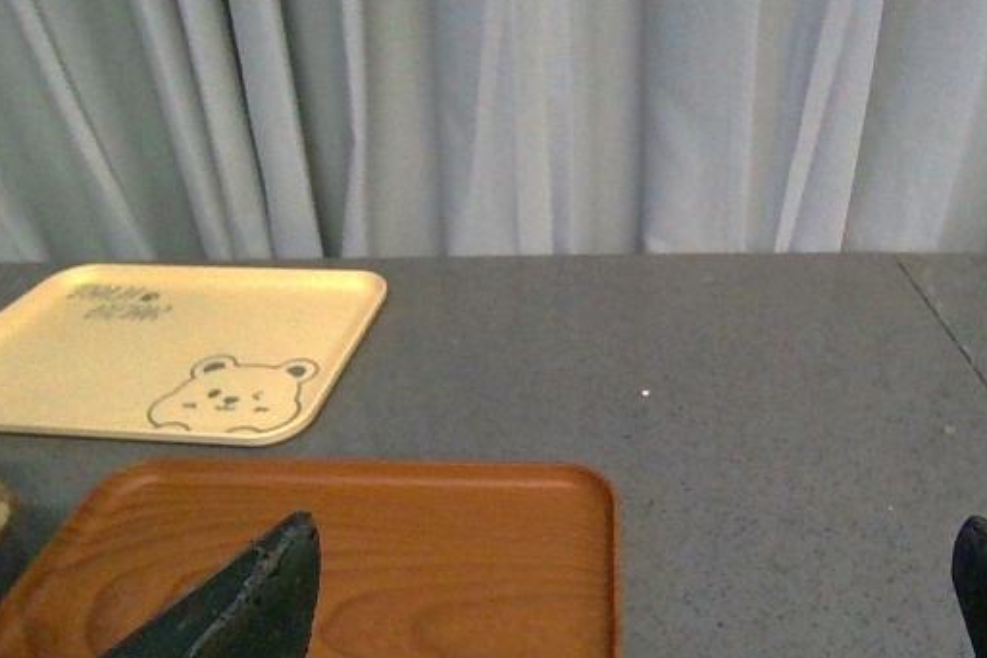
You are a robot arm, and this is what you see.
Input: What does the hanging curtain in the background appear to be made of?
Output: The curtain appears to be made of fabric.
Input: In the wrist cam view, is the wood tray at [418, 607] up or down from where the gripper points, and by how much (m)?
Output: Down 0.224m
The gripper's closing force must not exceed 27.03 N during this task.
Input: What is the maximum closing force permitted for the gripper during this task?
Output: 27.03 N
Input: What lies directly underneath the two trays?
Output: The two trays rest on a grey, speckled surface.
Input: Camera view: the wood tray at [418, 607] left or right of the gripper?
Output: Left
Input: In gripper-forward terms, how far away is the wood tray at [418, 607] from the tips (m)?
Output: 0.192m
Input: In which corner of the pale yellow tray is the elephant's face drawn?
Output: It is a bear's face, lower right.
